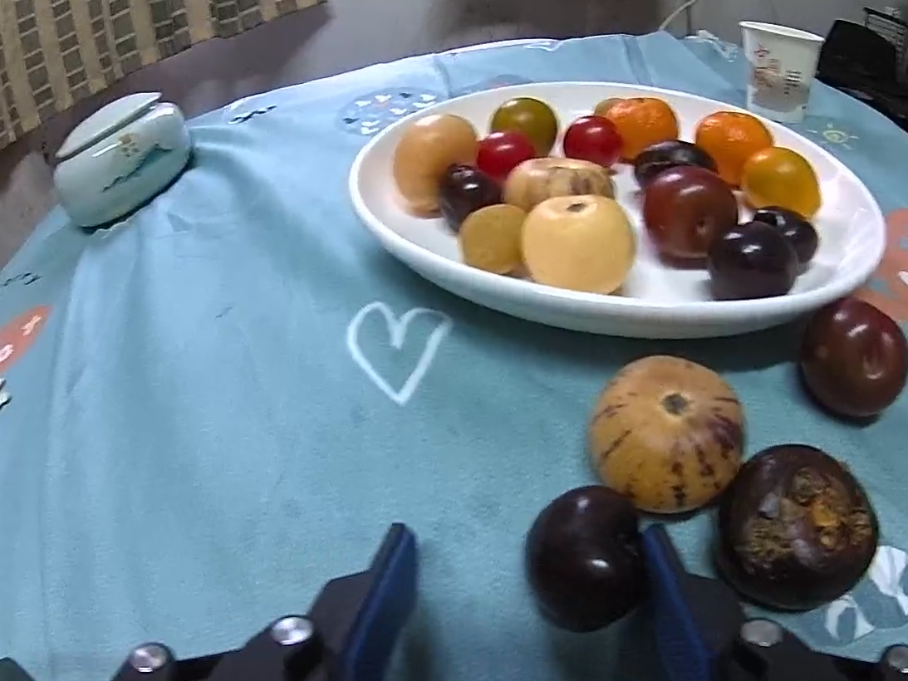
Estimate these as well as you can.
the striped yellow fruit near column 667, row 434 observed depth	11.7 centimeters
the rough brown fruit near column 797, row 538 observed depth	10.4 centimeters
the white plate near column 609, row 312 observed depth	14.0 centimeters
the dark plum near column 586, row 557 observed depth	10.6 centimeters
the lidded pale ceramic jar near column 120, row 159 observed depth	27.3 centimeters
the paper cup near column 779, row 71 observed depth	31.4 centimeters
